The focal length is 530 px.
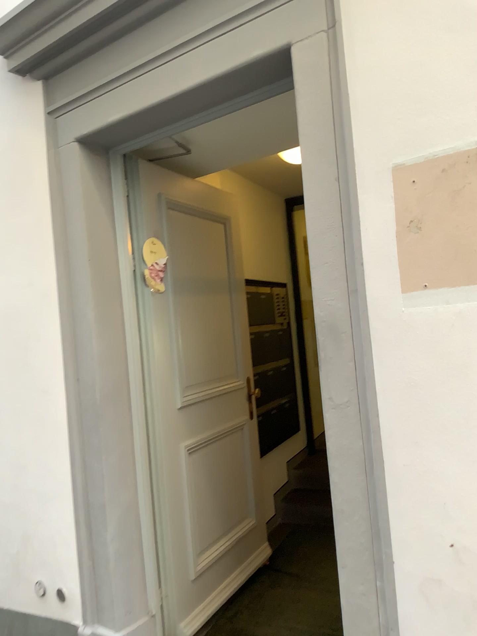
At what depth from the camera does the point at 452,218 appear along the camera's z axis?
133cm

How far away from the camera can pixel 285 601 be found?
110 inches

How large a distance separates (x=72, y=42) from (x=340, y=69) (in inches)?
47.5

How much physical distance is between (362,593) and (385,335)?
774 millimetres

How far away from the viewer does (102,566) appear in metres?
2.25

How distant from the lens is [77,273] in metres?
2.28

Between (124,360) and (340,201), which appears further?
(124,360)

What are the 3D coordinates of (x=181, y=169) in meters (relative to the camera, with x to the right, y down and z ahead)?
(-0.30, -0.76, 2.83)

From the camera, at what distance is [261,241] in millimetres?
4320

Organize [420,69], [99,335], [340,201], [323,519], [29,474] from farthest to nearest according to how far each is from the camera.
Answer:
[323,519], [29,474], [99,335], [340,201], [420,69]

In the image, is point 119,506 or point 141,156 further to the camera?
point 141,156

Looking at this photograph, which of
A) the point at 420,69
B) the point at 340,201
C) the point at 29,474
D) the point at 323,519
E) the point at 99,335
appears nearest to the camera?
the point at 420,69

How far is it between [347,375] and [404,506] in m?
0.38

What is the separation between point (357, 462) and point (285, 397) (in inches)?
108

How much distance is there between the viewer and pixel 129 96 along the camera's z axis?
2.07 m

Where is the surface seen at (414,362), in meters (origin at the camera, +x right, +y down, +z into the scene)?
(0.47, 0.14, 1.41)

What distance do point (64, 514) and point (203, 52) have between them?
6.49 ft

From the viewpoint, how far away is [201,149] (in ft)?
8.73

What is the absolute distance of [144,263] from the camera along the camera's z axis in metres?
2.48

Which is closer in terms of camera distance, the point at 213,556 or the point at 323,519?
the point at 213,556

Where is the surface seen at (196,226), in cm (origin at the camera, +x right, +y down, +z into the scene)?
(-23, -47, 294)

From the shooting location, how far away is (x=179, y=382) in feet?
8.65

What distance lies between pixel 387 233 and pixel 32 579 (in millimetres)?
2274
